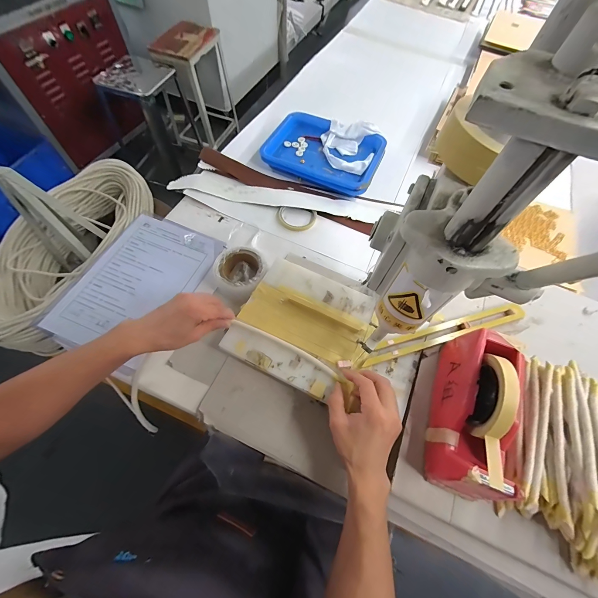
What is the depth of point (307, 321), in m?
0.459
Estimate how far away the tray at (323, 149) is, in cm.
73.7
